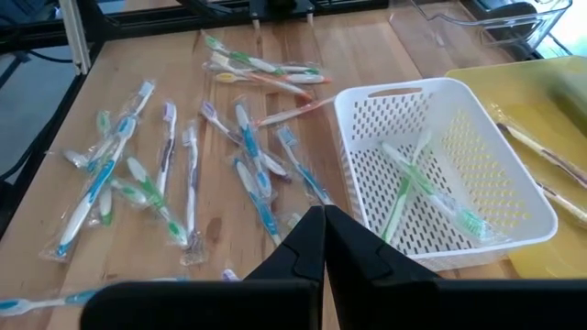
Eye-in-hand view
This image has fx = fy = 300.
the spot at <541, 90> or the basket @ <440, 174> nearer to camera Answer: The basket @ <440, 174>, I think.
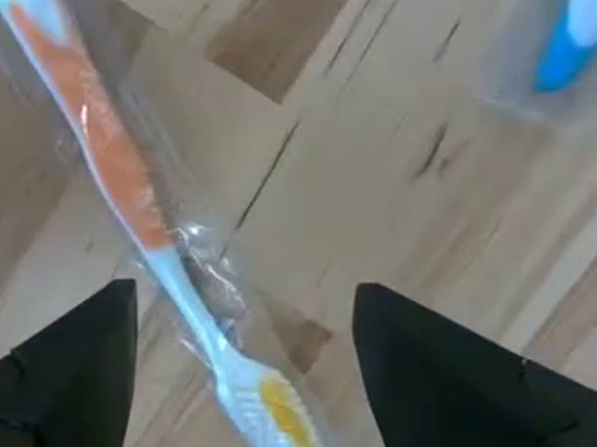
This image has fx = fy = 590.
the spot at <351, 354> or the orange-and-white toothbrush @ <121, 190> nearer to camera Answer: The orange-and-white toothbrush @ <121, 190>, I think.
